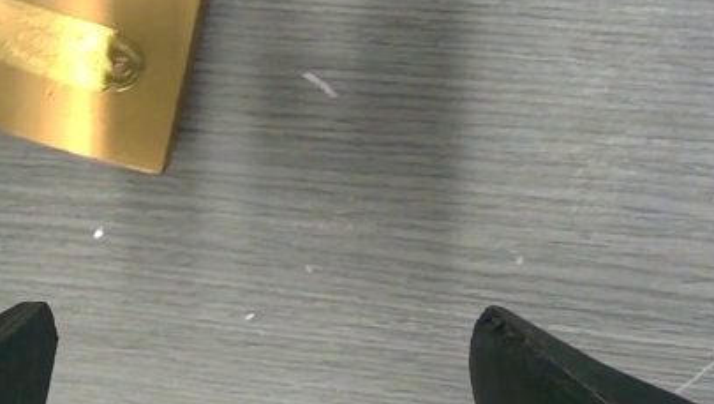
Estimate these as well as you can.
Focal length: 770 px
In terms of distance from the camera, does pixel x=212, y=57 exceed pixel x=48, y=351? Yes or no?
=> yes
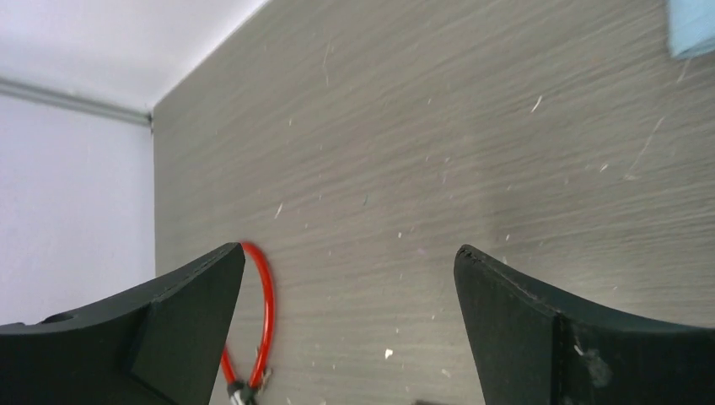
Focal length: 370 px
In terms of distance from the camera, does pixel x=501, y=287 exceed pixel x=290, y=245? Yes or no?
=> no
